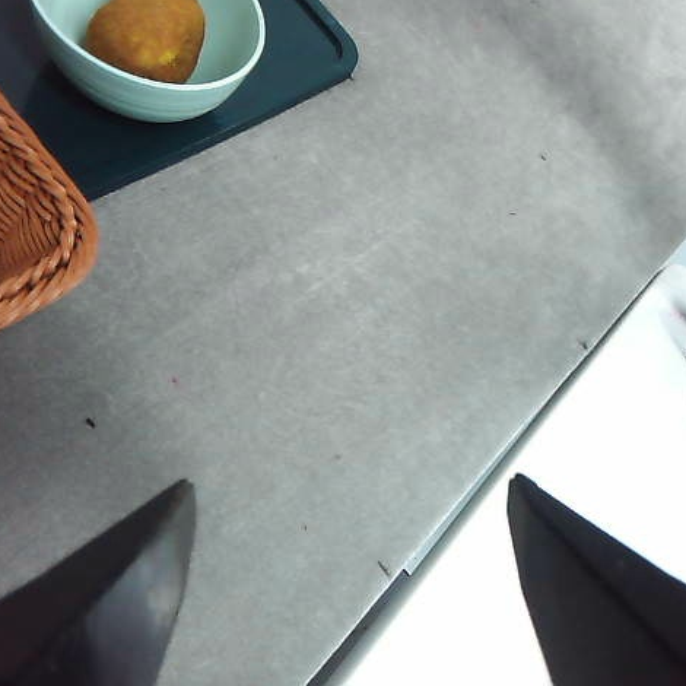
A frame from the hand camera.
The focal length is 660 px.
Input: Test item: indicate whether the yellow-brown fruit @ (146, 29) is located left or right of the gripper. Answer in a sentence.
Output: The answer is left.
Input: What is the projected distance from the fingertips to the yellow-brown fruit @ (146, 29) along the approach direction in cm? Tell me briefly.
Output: 27.5 cm more.
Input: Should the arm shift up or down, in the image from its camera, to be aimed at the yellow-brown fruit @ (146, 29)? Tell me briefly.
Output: Needs to go up.
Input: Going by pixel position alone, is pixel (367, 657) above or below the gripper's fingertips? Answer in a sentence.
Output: In the picture, pixel (367, 657) is below the gripper's fingertips.
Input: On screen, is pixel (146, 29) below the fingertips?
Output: No.
